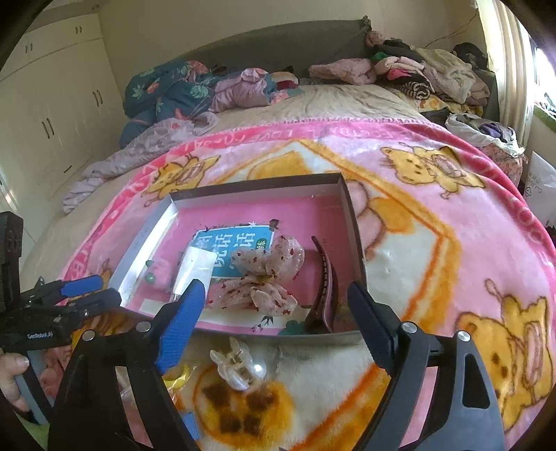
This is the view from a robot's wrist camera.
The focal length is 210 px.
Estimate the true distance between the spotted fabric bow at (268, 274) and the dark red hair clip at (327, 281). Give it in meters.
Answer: 0.059m
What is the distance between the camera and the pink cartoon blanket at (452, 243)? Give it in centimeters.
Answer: 20.2cm
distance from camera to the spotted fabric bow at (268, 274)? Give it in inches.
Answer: 8.1in
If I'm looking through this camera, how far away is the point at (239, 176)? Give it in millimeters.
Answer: 407mm
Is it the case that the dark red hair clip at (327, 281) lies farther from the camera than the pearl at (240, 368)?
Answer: Yes
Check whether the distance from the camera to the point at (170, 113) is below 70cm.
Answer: No
